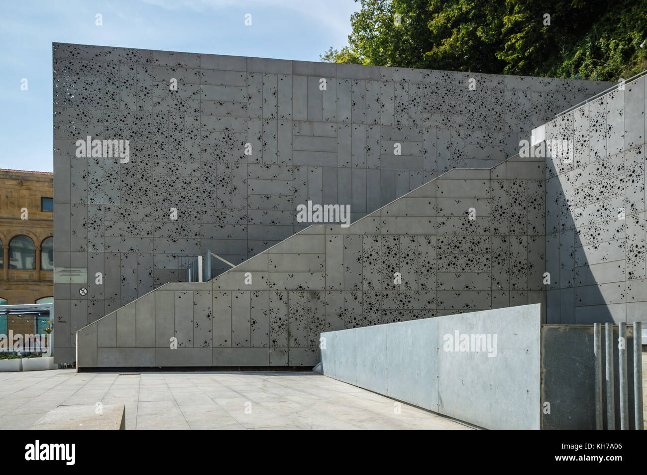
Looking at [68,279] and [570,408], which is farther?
[68,279]

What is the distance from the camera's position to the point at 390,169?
23141 mm

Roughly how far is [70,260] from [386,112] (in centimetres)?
1303

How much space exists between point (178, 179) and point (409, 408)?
14.4 meters

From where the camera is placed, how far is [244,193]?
2202 cm

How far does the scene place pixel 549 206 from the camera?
19.8m

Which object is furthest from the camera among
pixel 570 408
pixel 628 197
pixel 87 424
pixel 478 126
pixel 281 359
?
pixel 478 126

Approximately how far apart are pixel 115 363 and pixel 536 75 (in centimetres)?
2569

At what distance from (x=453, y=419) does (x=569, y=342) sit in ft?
8.84

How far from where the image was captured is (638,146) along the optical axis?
15.8 meters

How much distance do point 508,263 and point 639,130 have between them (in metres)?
6.08

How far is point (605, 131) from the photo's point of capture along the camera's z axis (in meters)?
16.9

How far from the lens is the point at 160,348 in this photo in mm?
18547

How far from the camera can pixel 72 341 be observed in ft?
66.8

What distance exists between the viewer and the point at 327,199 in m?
22.6

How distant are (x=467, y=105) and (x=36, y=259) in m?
35.1

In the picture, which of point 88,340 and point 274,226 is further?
point 274,226

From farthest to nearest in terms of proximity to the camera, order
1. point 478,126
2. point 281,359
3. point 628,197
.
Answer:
point 478,126 → point 281,359 → point 628,197

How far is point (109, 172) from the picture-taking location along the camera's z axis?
834 inches

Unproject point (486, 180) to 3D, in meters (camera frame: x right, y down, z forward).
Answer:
(5.51, -1.90, 19.77)

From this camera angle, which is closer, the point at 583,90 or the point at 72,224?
the point at 72,224

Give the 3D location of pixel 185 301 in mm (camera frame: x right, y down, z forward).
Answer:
(-4418, 2046, 18750)

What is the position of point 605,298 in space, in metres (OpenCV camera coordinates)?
(8.17, 1.78, 16.95)
